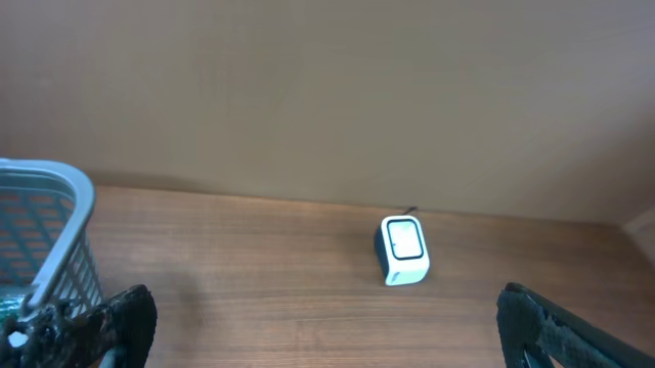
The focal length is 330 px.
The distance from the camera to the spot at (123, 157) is 26 in.
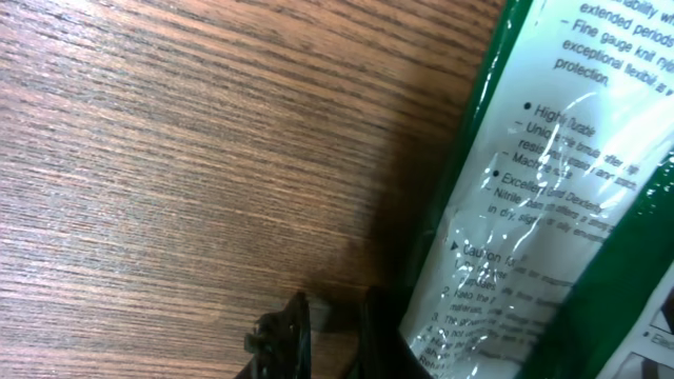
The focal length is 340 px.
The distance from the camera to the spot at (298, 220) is 3 in.
